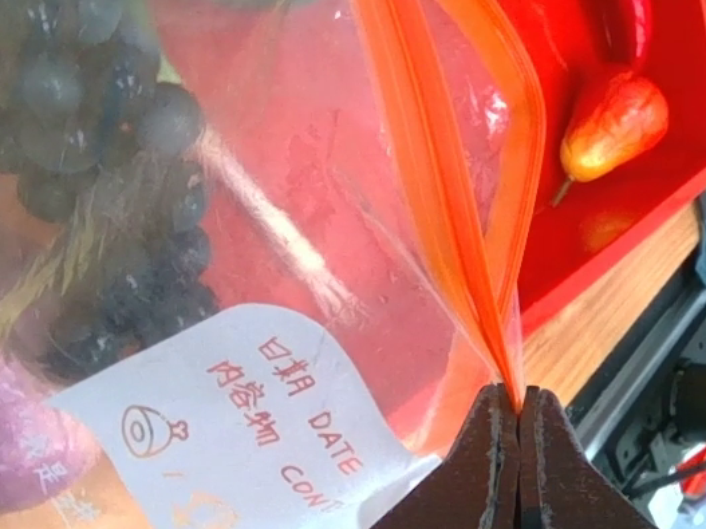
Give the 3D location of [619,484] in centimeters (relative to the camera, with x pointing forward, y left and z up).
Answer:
(60.6, -19.4, -16.1)

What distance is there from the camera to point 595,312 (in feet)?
1.946

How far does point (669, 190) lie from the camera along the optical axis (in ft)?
1.707

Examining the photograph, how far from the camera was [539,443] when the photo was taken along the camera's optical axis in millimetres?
109

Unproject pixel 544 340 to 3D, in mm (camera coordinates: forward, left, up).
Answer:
(553, -125, -50)

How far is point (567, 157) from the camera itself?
20.96 inches

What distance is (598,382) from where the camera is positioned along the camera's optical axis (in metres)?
0.598

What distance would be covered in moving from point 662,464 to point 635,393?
6.8 cm

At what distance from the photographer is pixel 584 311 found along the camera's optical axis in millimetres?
585

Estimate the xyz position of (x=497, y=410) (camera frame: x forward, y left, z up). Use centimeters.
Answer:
(12.4, -2.1, -2.1)

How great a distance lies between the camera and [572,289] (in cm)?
44.1

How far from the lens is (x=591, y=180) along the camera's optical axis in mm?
574

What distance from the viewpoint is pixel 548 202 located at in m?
0.546
